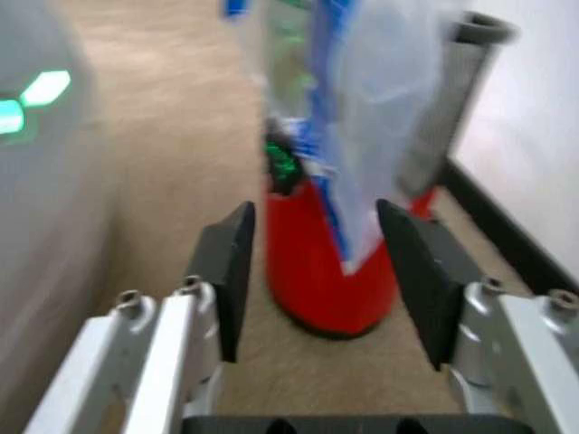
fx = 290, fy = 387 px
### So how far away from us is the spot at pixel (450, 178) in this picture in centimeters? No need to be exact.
61 centimetres

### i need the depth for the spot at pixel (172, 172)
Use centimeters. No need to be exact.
56 centimetres

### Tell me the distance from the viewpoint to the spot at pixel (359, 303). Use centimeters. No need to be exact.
33 centimetres

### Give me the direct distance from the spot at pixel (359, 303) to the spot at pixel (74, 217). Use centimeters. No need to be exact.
30 centimetres

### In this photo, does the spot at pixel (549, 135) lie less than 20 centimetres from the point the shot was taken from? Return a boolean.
false

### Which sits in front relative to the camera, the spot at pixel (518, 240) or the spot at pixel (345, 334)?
the spot at pixel (345, 334)

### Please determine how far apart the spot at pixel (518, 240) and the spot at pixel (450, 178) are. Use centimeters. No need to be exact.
17 centimetres

